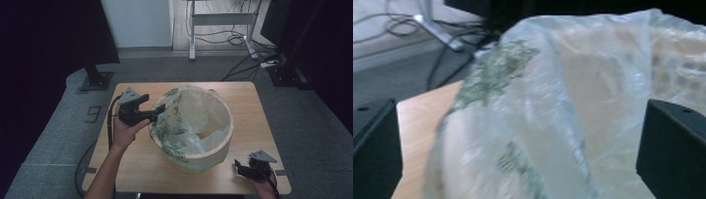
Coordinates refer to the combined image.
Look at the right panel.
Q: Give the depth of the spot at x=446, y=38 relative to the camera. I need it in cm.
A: 203.8
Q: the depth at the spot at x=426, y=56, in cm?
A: 190.3
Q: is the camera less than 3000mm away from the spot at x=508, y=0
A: yes
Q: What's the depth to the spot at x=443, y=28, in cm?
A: 218.3
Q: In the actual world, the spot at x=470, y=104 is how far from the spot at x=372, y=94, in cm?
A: 156.4
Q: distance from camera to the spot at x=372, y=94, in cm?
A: 154.1
